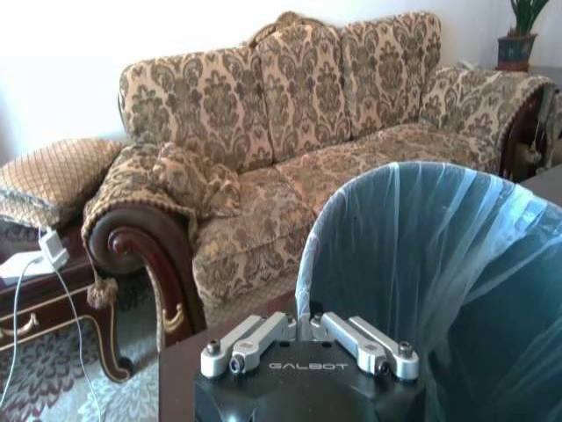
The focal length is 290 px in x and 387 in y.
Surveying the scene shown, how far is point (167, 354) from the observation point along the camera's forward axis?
2.365 feet

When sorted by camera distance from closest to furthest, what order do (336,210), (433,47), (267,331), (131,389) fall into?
(267,331) < (336,210) < (131,389) < (433,47)

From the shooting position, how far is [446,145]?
159.2 centimetres

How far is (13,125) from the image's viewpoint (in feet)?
5.14

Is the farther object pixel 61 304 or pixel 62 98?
pixel 62 98

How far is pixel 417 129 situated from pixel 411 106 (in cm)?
19.8

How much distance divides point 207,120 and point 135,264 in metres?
0.74

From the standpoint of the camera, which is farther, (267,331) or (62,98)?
(62,98)

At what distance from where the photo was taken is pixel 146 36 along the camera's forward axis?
165.8cm

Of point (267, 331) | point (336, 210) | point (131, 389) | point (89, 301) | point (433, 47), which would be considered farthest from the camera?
point (433, 47)

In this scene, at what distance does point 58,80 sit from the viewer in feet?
5.17

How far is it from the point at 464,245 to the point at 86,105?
1978 millimetres

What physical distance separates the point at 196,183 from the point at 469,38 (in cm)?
251.5

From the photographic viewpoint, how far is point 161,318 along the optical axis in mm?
1164

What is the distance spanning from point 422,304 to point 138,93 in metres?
1.57

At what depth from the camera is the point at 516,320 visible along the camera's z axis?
236 millimetres

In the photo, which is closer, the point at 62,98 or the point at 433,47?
the point at 62,98

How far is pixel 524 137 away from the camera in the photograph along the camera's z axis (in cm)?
160.9

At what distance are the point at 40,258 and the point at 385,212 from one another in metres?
1.29

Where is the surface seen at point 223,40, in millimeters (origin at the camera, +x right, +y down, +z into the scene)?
(-385, -816, 1803)

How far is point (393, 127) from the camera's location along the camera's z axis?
1934 millimetres

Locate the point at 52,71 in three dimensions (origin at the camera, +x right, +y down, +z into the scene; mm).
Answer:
(-1267, -575, 1555)

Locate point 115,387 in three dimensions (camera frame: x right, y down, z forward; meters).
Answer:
(-0.772, 0.599, 1.297)
